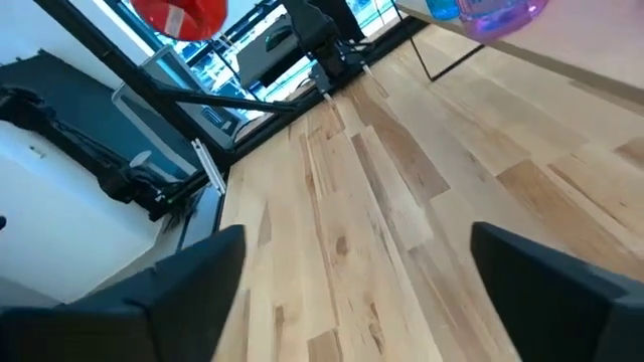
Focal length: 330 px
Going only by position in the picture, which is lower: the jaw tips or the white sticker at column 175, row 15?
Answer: The jaw tips.
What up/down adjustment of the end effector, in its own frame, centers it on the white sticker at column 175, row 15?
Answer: Up 8.7cm.
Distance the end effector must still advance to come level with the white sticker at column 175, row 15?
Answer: About 16.6cm.
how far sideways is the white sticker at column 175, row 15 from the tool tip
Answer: Left 12.3cm.
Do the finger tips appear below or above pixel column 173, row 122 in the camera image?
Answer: Below.
